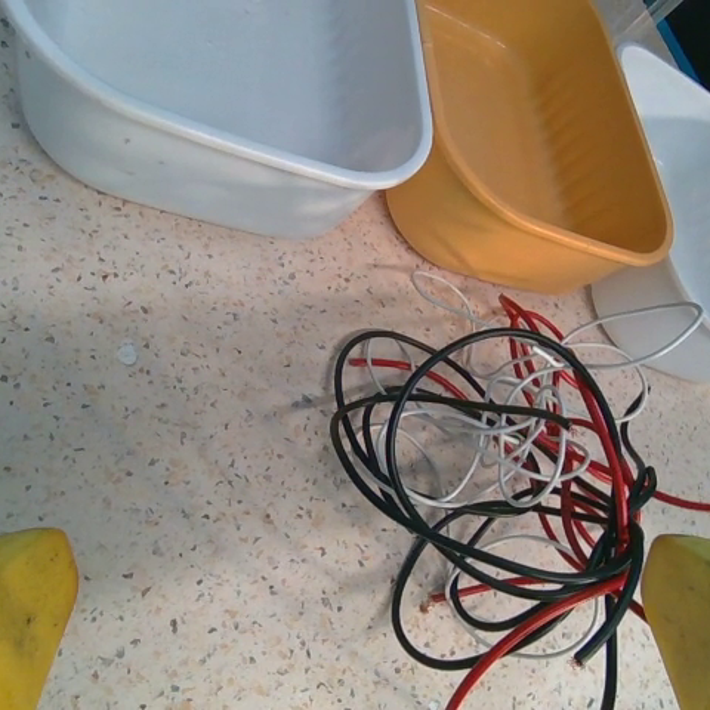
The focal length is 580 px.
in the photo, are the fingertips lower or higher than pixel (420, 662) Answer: higher
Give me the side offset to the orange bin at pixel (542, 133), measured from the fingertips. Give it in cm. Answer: 12.7 cm to the right
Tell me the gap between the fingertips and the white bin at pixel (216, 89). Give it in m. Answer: 0.254 m
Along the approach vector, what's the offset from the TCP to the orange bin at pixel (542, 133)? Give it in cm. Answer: 36.1 cm
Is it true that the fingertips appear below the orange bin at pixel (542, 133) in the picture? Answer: yes
